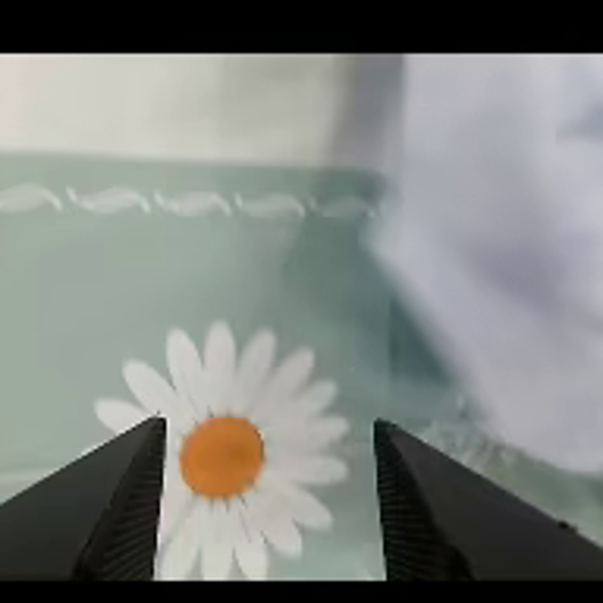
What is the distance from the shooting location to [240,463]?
330 millimetres

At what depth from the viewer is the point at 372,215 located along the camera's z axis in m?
0.35

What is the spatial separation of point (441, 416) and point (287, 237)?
0.386 feet

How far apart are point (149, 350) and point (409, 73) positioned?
0.18 metres

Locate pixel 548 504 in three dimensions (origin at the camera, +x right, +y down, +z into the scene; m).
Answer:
(0.130, 0.107, 0.397)

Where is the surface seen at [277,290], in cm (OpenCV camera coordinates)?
(-1.0, -0.5, 33.5)

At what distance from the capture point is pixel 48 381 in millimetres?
298

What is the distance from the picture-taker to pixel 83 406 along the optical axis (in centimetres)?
30.3

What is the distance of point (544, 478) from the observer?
395 mm

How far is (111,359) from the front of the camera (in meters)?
0.31

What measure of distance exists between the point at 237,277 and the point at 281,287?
0.068 feet

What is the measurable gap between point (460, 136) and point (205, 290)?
147 mm

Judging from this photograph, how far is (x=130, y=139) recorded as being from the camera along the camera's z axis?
0.31 metres

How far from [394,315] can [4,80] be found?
19.5 cm

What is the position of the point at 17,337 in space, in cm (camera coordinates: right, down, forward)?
(-11.2, 1.4, 29.4)

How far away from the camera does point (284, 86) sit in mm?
335

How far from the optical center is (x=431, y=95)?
0.36 meters

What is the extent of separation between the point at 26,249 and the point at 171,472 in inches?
4.31
